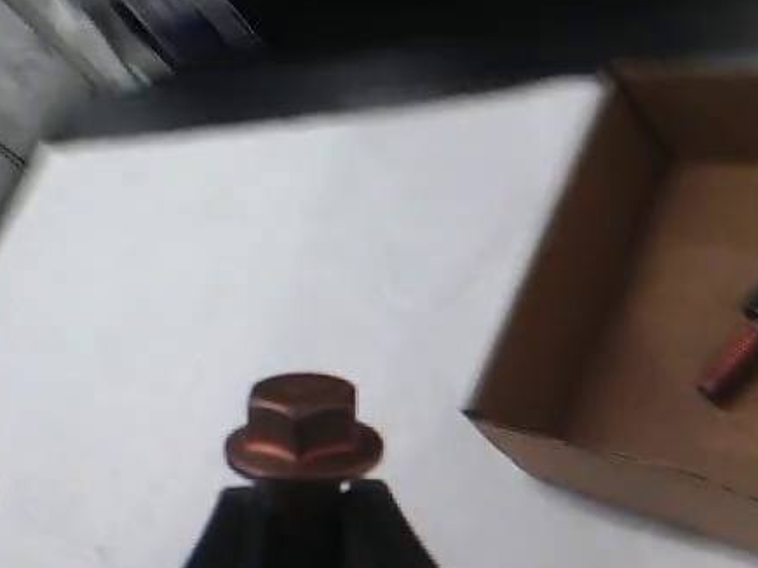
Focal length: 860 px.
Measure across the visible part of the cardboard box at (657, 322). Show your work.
Physical size ≈ 16.5 cm
Endpoints: (657, 72), (657, 518)
Size in the image = 518 - 72 = 446 px
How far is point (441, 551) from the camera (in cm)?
33.4
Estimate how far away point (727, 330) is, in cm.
31.5
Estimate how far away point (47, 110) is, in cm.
247.7
